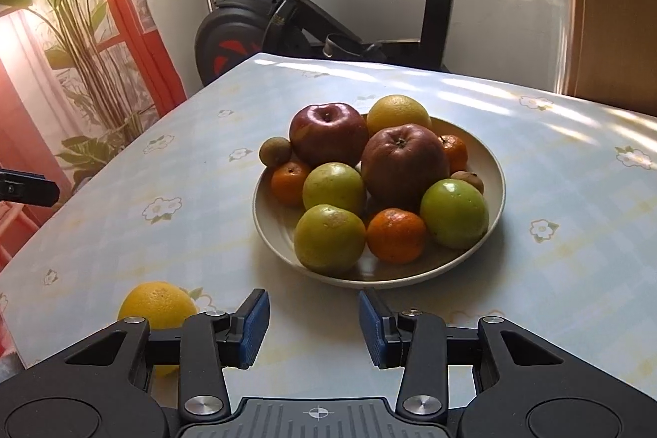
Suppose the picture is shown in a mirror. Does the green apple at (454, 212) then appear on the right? no
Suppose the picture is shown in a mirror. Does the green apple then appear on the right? no
